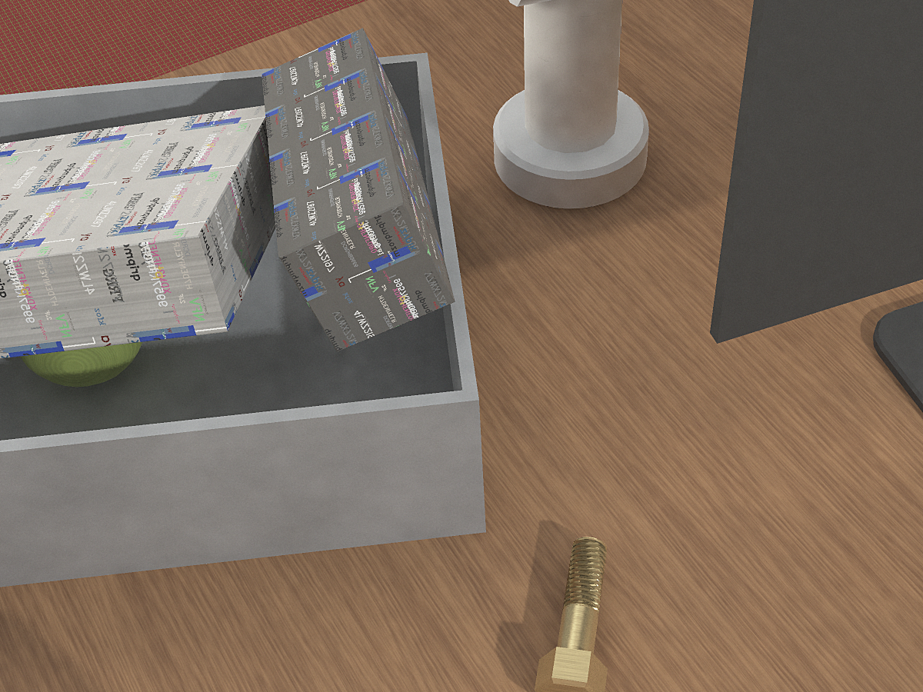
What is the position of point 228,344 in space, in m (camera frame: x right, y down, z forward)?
(-0.152, -0.001, 0.913)

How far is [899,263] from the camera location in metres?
0.710

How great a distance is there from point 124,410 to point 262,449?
183 millimetres

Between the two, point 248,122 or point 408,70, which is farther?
point 408,70

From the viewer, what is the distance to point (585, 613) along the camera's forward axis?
74.2 cm

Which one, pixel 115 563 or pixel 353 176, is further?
pixel 115 563

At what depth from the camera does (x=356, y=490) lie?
76.7 centimetres

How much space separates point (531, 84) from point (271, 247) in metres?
0.212

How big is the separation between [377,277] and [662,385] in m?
0.236

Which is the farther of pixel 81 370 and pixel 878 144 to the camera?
pixel 81 370

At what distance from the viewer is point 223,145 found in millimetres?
816

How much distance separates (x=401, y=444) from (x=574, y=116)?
31.7 cm

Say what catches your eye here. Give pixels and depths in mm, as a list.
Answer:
- bolt [578, 626]: 737 mm

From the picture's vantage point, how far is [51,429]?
87.1 cm

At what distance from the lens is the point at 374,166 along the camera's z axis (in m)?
0.735

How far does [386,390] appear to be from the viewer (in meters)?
0.881

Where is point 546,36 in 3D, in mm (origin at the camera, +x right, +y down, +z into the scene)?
(55, -202, 910)

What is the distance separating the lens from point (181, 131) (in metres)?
0.852
